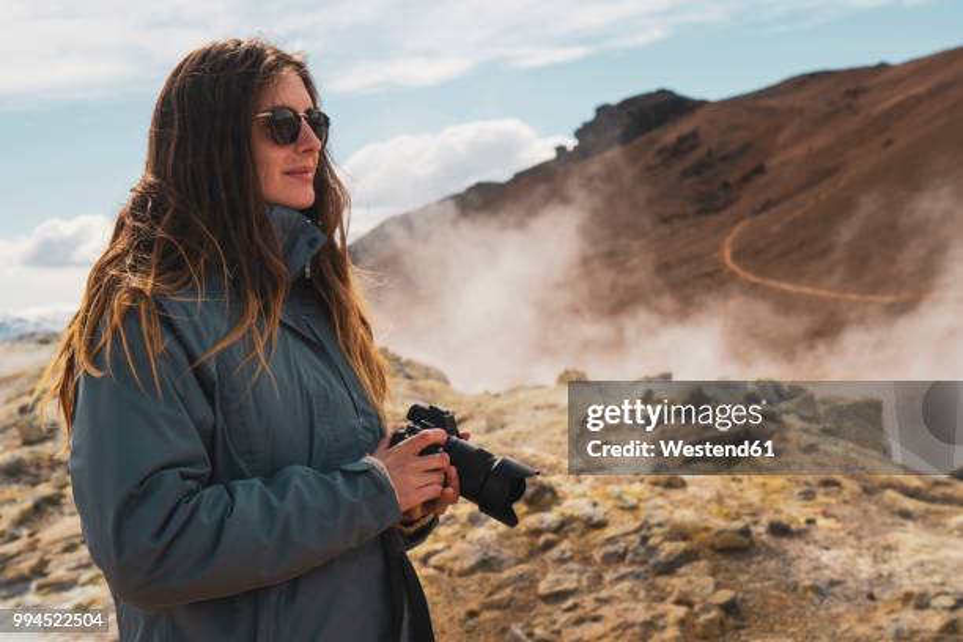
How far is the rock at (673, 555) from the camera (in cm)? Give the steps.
Edges: (651, 569), (693, 545)
Real size: about 24.4 cm
Size in the image = sqrt((693 - 651)^2 + (569 - 545)^2) = 48 px
Focal length: about 1040 px
Depth = focal length * real size / size in the image = 1040 * 24.4 / 48 = 528.7 cm
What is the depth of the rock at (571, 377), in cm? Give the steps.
Edges: (555, 381), (587, 374)
Real size: about 35.2 cm
Size in the image = sqrt((587 - 555)^2 + (381 - 374)^2) = 33 px
Depth = focal length * real size / size in the image = 1040 * 35.2 / 33 = 1109.3 cm
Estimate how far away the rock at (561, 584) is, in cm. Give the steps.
Edges: (536, 588), (581, 583)
Real size: about 22.5 cm
Size in the image = sqrt((581 - 536)^2 + (588 - 583)^2) = 45 px
Depth = focal length * real size / size in the image = 1040 * 22.5 / 45 = 520.0 cm
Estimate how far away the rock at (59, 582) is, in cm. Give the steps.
Edges: (32, 585), (78, 578)
Real size: about 27.1 cm
Size in the image = sqrt((78 - 32)^2 + (585 - 578)^2) = 47 px
Depth = focal length * real size / size in the image = 1040 * 27.1 / 47 = 599.7 cm
